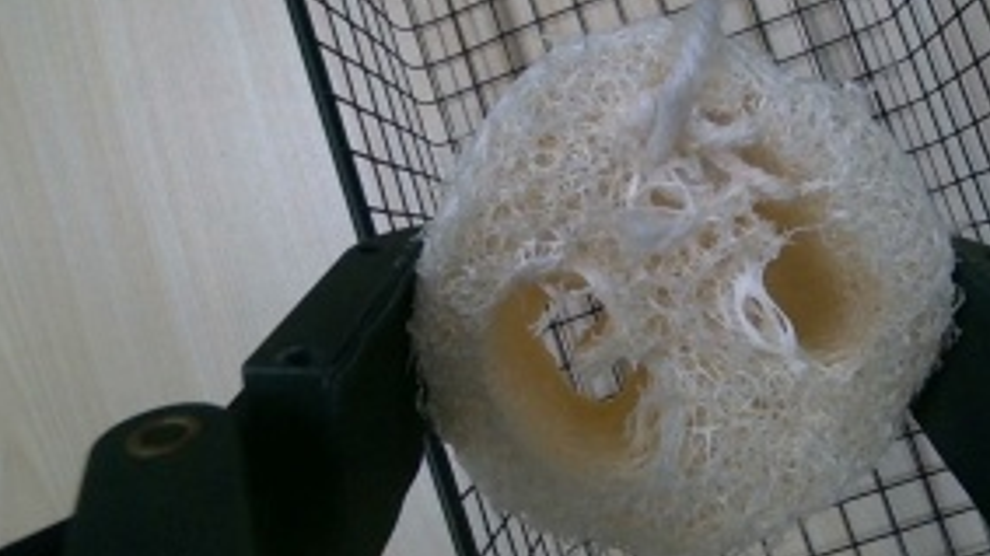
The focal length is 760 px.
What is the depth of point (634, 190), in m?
0.07
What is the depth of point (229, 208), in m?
0.25
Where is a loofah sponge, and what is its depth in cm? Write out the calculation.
Location: (683, 316)
Edges: (535, 522), (810, 84)
Size in pixels = √((810 - 535)² + (522 - 84)²) = 517 px
Actual size ≈ 5.3 cm
Depth = focal length · actual size / size in pixels = 760 · 5.3 / 517 = 7.8 cm
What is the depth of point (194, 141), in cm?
25.3
